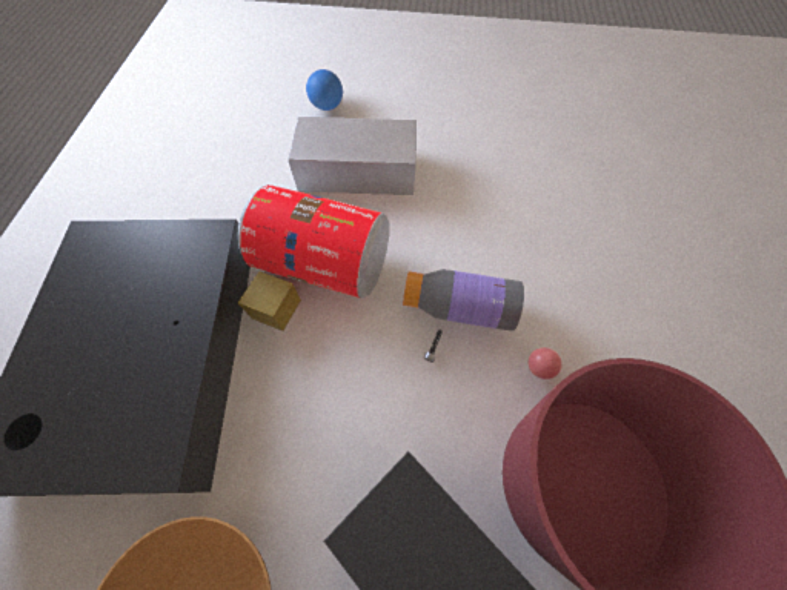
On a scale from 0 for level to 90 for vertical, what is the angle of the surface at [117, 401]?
0 degrees
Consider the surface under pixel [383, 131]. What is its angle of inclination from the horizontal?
0 degrees
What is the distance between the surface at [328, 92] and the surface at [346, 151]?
11.0 cm
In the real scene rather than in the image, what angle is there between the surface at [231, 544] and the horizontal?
55 degrees
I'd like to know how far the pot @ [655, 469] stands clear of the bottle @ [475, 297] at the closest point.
5.7 cm
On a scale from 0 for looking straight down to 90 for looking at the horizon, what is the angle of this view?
27 degrees
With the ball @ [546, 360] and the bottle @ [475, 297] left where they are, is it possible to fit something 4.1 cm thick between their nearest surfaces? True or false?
false
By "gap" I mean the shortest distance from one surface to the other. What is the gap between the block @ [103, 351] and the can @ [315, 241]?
0.7 cm
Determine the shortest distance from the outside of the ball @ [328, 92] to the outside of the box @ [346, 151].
5.2 cm
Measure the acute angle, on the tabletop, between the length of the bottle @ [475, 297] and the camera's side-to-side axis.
10 degrees
